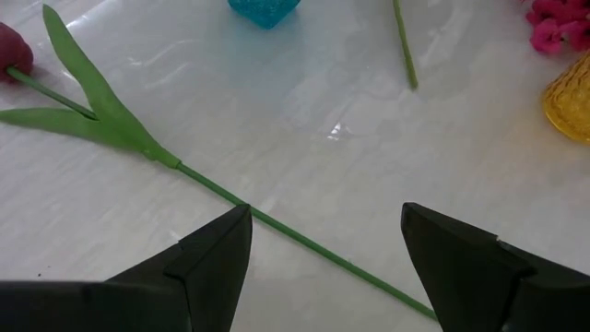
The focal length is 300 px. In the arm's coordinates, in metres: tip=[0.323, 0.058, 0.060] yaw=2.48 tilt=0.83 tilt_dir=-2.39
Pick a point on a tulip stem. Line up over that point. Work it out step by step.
Tulip stem: at (276, 226)
Spot straight below the gripper: (298, 254)
Offset right in the picture ~ -0.012 m
Offset up in the picture ~ 0.015 m
Picture right, in the arm's axes = (cos(yaw), sin(yaw)) = (cos(2.48), sin(2.48)) = (-0.789, 0.614)
Picture up, in the arm's axes = (-sin(yaw), cos(yaw)) = (-0.614, -0.789)
Move = offset right * picture right + offset up * picture up = -0.012 * (-0.789, 0.614) + 0.015 * (-0.614, -0.789) = (0.000, -0.019) m
Target = tip + move = (0.323, 0.058) + (0.000, -0.019) = (0.323, 0.039) m
Length of the move = sqrt(0.000**2 + (-0.019)**2) = 0.019 m
Lined up to begin with (within 0.02 m)? 0.019 < 0.02, so yes
